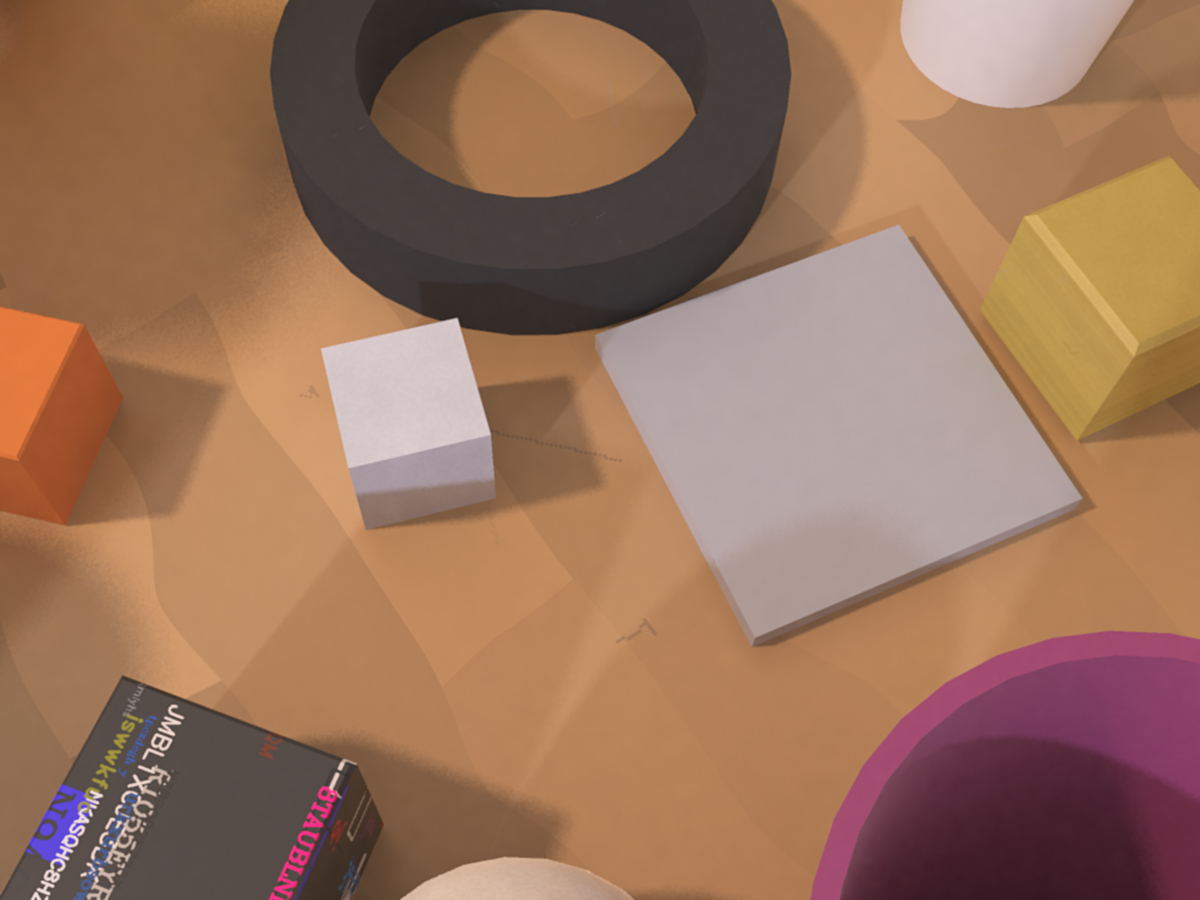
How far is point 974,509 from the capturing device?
0.277 metres

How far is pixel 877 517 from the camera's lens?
0.275 metres

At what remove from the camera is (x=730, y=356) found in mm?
292

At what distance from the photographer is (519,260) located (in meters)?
0.279

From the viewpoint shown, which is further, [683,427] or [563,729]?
[683,427]

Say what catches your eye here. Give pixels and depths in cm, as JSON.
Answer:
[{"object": "block", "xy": [1106, 297], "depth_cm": 26.5}]

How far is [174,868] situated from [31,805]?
58 millimetres

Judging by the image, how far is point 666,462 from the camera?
0.918 feet

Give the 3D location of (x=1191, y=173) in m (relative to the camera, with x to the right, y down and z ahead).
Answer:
(0.136, -0.063, 0.325)

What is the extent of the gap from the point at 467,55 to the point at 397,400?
11.3cm

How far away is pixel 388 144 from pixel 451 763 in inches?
4.96

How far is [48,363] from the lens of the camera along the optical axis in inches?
10.23

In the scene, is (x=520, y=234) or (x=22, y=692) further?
(x=520, y=234)

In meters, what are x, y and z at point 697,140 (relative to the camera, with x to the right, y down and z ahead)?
(0.020, -0.064, 0.294)

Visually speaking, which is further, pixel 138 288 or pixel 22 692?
pixel 138 288

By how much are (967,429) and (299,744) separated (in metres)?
0.147

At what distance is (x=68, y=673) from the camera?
261 mm

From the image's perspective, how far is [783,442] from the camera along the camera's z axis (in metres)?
0.283
